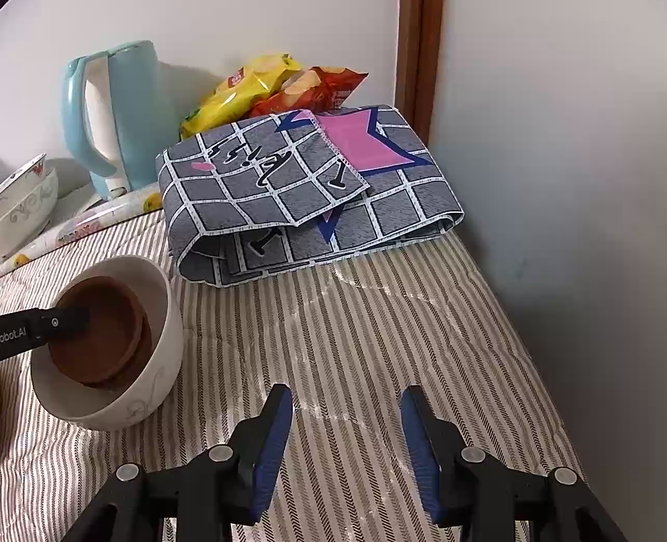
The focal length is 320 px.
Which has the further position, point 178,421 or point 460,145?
point 460,145

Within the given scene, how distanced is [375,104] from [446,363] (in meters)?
0.479

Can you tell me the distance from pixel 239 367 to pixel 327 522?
0.375ft

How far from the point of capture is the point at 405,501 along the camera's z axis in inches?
5.45

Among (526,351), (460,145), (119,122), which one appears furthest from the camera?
(460,145)

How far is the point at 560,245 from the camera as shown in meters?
0.278

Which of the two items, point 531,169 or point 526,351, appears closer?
point 526,351

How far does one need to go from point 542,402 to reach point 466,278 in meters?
0.120

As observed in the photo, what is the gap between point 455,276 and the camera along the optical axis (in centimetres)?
25.4

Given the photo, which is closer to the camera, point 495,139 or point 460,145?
point 495,139

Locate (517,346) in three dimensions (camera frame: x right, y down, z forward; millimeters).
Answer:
(139, 53, 207)

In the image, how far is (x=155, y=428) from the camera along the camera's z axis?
167mm

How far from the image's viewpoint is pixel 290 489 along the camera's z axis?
0.145 meters

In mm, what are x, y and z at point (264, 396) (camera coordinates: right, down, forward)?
(-44, 77, 186)

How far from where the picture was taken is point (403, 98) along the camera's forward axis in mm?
487

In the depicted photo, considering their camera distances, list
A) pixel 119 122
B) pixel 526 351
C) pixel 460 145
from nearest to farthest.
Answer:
pixel 526 351, pixel 119 122, pixel 460 145

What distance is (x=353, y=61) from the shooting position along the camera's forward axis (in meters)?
0.449

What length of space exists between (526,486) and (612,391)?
279 mm

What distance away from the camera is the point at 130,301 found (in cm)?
17.5

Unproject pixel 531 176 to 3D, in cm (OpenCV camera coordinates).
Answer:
(22.1, -11.5, 30.2)

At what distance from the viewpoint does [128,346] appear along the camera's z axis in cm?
16.4

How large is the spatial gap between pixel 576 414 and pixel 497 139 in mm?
348

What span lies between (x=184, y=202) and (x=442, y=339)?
222 mm
